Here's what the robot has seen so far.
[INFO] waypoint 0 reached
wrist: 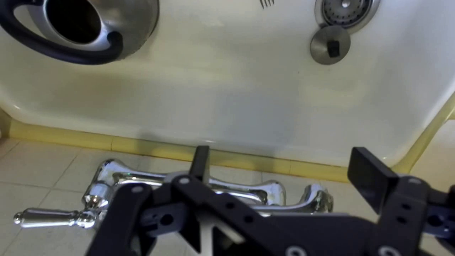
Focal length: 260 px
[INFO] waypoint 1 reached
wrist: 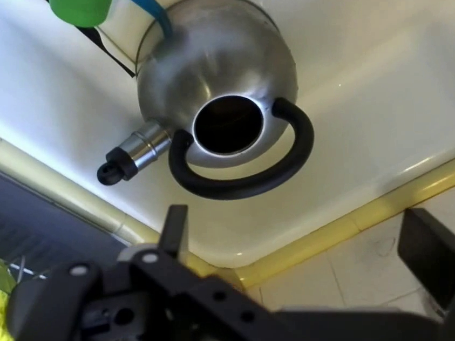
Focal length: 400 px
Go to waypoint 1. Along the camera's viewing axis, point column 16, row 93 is 0.390 m out.
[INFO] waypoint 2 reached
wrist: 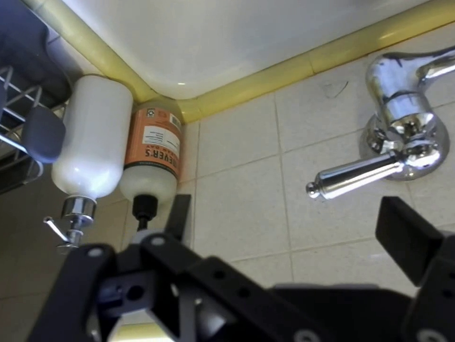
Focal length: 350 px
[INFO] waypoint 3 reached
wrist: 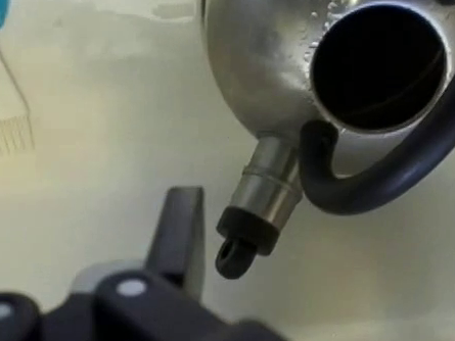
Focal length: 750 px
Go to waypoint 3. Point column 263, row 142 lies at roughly 0.443 m from the camera.
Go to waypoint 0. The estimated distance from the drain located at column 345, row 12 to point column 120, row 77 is 0.457 m.
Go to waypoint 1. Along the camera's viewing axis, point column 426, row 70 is 0.498 m out.
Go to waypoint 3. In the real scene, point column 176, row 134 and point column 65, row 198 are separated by 0.093 m, point to point.
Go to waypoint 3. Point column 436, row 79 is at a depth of 0.408 m.
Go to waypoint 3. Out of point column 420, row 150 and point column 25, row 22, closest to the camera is point column 420, row 150.
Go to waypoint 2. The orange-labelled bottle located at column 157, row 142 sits 0.404 m from the camera.
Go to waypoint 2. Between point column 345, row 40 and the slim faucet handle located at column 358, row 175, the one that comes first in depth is the slim faucet handle located at column 358, row 175.
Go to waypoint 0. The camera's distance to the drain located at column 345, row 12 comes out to 0.472 m.
